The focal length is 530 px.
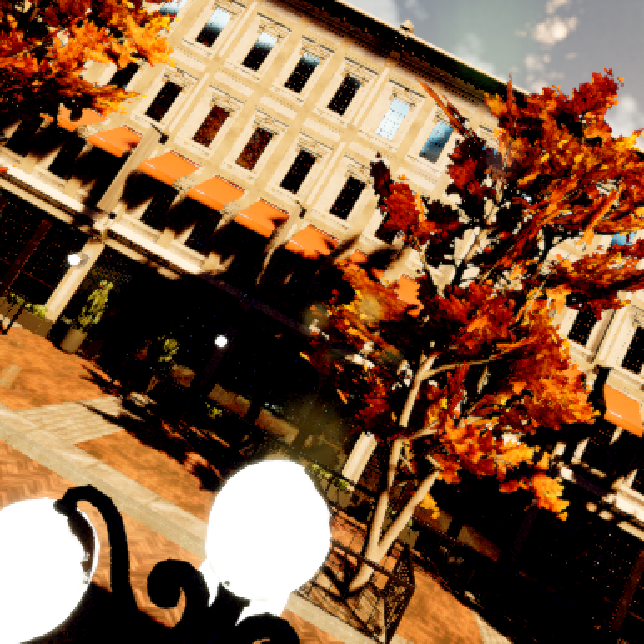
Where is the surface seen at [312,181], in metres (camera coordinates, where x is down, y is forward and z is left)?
(-4.53, 16.64, 0.24)

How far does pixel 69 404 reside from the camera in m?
12.6

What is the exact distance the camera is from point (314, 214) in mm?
16562

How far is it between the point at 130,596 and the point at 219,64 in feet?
60.4

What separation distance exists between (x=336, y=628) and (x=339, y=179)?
11861mm

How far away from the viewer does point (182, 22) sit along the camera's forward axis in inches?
678

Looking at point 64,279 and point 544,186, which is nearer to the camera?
point 544,186

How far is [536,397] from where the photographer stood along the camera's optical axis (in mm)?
9586

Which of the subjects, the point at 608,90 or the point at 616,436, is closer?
the point at 608,90

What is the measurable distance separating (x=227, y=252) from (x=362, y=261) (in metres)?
4.18

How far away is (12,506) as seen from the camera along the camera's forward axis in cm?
122

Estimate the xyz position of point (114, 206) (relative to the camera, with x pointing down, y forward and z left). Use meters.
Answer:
(-3.62, 16.80, 6.15)

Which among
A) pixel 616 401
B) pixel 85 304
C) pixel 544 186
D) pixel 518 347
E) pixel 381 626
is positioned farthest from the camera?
pixel 85 304

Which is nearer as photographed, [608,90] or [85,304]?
[608,90]

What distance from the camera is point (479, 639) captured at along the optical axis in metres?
11.5

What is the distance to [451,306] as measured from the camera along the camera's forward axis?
812cm

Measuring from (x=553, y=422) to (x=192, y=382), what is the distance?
34.8 feet

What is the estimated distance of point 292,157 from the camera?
54.9 ft

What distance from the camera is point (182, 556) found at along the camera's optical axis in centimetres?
929

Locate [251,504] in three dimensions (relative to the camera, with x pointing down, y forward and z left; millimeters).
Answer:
(329, 1077, 122)

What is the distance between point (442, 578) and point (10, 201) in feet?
54.3

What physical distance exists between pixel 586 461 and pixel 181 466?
11.0 metres

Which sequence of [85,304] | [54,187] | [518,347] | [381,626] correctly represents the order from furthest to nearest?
[54,187]
[85,304]
[381,626]
[518,347]
